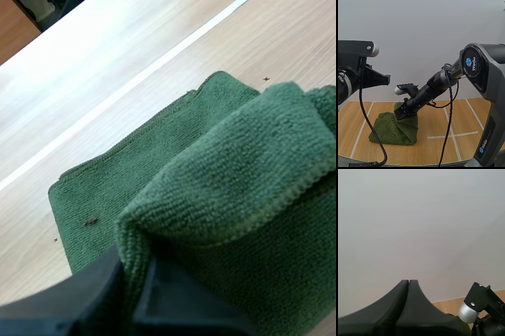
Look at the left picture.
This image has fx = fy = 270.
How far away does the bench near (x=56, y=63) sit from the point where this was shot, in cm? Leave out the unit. 37.3
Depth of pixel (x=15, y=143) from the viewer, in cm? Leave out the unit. 33.3
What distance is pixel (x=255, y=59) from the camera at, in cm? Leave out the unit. 25.1
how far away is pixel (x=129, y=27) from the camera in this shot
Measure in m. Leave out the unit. 0.345
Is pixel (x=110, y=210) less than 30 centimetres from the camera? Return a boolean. True
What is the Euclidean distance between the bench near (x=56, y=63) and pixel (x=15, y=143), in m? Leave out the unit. 0.124
